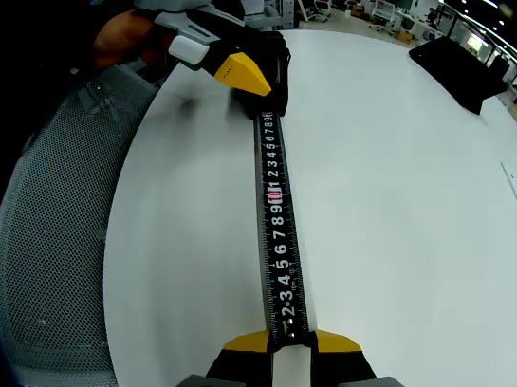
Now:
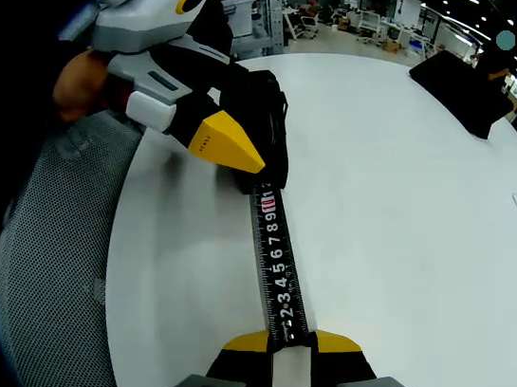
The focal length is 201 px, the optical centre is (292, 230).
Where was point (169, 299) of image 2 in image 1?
[170, 205]
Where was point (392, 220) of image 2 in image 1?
[376, 152]
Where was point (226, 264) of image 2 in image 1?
[227, 173]
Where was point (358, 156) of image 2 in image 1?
[349, 106]
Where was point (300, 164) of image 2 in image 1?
[298, 106]
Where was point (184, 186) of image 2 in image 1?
[197, 121]
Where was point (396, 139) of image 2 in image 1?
[386, 99]
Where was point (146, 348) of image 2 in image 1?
[138, 256]
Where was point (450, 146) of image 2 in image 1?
[439, 113]
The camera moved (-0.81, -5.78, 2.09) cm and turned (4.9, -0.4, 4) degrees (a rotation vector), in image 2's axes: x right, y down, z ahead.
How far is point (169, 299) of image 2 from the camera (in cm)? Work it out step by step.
In image 1: (170, 205)
Lens distortion: too large to triangulate
Depth by eye ≈ 13.6 cm
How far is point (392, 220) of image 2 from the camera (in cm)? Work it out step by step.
In image 1: (376, 152)
Lens distortion: too large to triangulate
Depth by eye ≈ 15.9 cm
